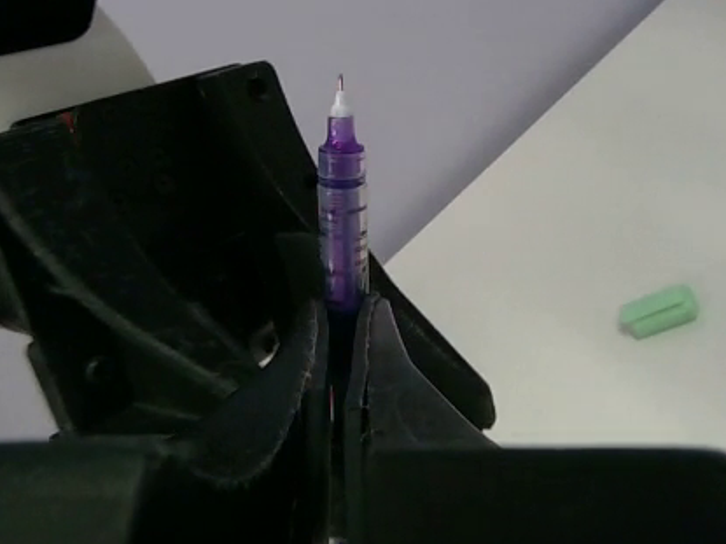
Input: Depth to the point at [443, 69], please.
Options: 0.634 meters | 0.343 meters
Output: 0.634 meters
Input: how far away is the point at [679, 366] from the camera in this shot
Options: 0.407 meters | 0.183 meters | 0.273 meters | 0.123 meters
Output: 0.407 meters
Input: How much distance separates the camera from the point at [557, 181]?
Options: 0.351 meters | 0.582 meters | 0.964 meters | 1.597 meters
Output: 0.582 meters
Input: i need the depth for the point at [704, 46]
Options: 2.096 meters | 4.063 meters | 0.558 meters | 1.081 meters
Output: 0.558 meters
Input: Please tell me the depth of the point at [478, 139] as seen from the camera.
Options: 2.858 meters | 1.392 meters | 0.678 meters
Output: 0.678 meters
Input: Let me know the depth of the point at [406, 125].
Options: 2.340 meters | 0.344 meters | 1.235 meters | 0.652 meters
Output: 0.652 meters
